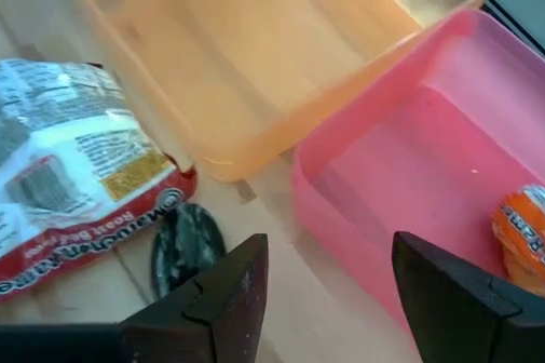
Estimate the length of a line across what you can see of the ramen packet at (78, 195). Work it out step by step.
True size ≈ 10.9 cm
Edge pixels: (78, 64), (78, 266)
Size in pixels = 266 - 64 = 202 px
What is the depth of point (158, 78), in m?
0.247
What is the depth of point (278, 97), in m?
0.260
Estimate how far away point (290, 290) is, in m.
0.212
